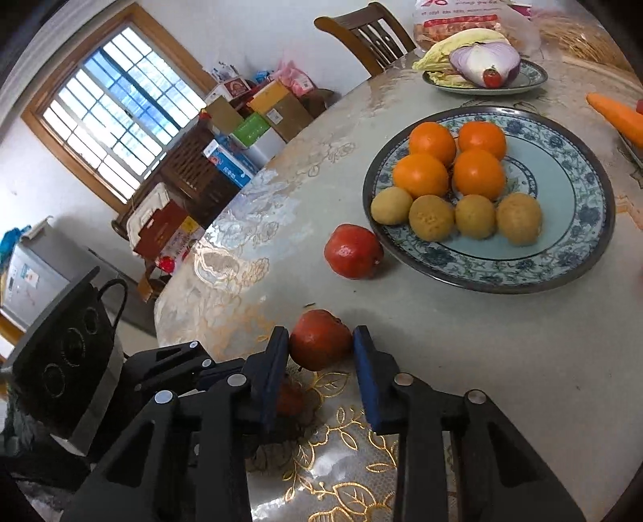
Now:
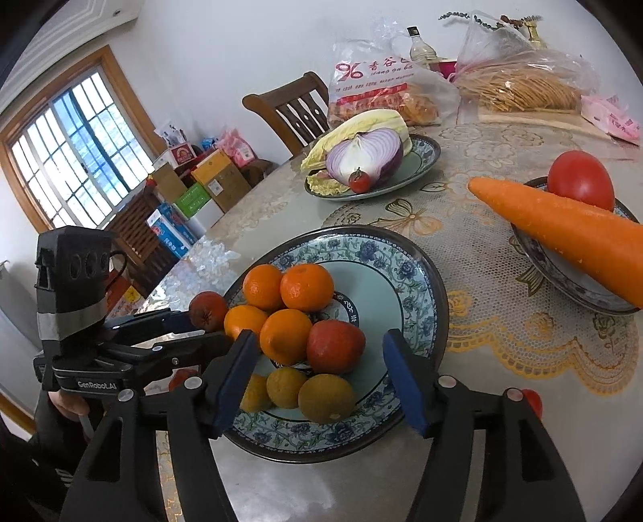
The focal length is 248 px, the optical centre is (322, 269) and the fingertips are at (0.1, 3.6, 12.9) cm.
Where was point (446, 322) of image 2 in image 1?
[606, 178]
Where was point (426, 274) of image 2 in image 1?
[574, 144]
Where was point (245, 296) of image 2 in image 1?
[412, 150]
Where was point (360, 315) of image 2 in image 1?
[531, 171]
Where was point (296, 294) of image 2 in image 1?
[479, 142]
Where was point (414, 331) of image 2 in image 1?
[581, 183]
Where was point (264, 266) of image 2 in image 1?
[433, 123]
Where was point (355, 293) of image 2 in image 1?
[517, 156]
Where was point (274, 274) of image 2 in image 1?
[445, 132]
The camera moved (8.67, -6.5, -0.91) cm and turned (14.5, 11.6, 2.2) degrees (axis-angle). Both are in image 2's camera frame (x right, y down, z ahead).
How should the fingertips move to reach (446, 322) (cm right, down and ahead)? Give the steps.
Match in image 1: (606, 178)
Lens distortion: too large to triangulate
Depth ≈ 11.0 cm
Right of the camera ≈ 6.2 cm
Down from the camera ≈ 2.6 cm
From the fingertips = (right, down, depth) - fingertips = (6.2, 2.6, 11.0) - (0.1, 3.6, 12.9) = (6.1, -1.0, -1.9) cm
Between the fingers? no
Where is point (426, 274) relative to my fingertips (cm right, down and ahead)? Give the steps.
Match in image 1: (574, 144)
Lens distortion: too large to triangulate
Depth ≈ 13.9 cm
Right of the camera ≈ 6.2 cm
Down from the camera ≈ 0.2 cm
From the fingertips = (right, down, depth) - fingertips = (6.2, 0.2, 13.9) - (0.1, 3.6, 12.9) = (6.1, -3.4, 1.0) cm
Between the fingers? no
